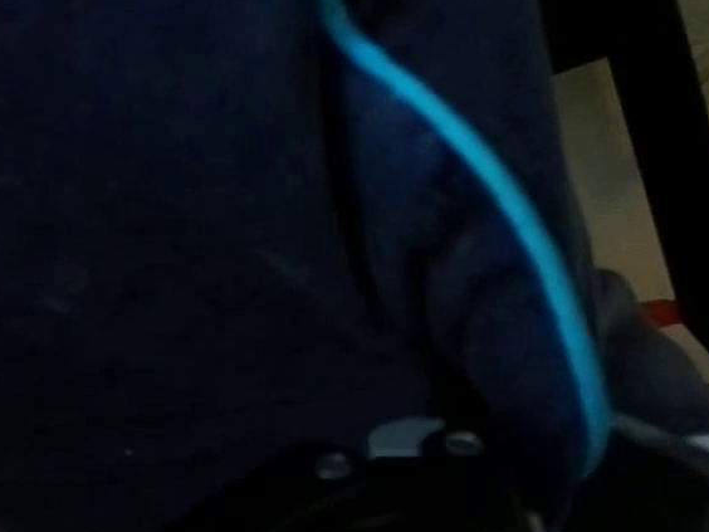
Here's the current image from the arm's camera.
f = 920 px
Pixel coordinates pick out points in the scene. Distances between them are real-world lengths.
need distance pixel [302, 508] to pixel [681, 464]
Tell me briefly.
Straight-line distance, pixel [302, 508] to pixel [681, 464]: 2.0 in.
How far is pixel [698, 13] from pixel [440, 416]? Answer in a sentence.
As the crow flies, pixel [698, 13] to pixel [440, 416] is 19.5 in.
What's the camera's distance to pixel [698, 13]? Answer in a sentence.
Relative to the camera, pixel [698, 13] sits at a depth of 22.5 in.
I want to know how far pixel [440, 416] is from the camera. Answer in a sentence.
The camera's distance to pixel [440, 416] comes out to 5.9 in.
how far away is pixel [675, 467] from pixel [519, 410]
Answer in a sentence.
As the crow flies, pixel [519, 410] to pixel [675, 467] is 1.1 in.
Let me know the depth of pixel [519, 410]. Answer in a sentence.
Measured from the camera, pixel [519, 410] is 5.7 in away.
